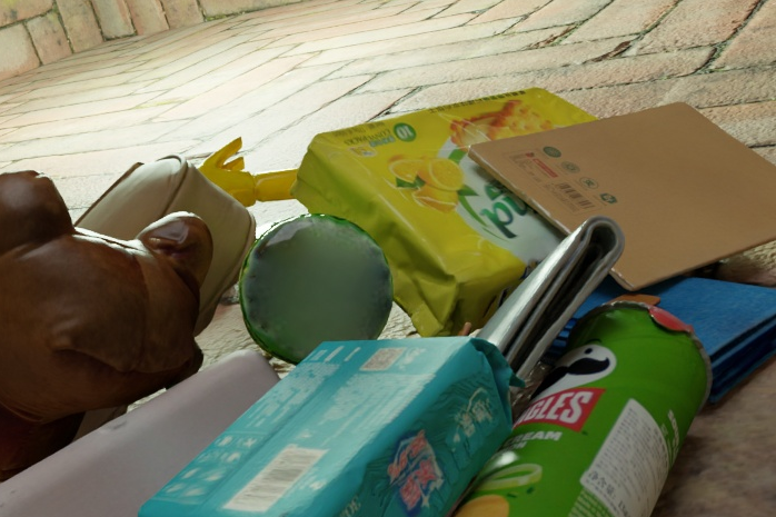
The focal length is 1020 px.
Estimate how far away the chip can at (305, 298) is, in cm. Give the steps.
Opposite edges: (237, 287), (392, 287)
Real size parallel to the image plane ≈ 8.5 cm
Size in pixels = 392 - 237 = 155 px
Depth = focal length × real size / size in pixels = 1020 × 8.5 / 155 = 55.9 cm
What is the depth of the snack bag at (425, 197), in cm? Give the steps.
Opposite edges: (293, 195), (594, 118)
Real size parallel to the image plane ≈ 19.9 cm
Size in pixels = √((594 - 293)² + (195 - 118)²) = 311 px
Depth = focal length × real size / size in pixels = 1020 × 19.9 / 311 = 65.3 cm
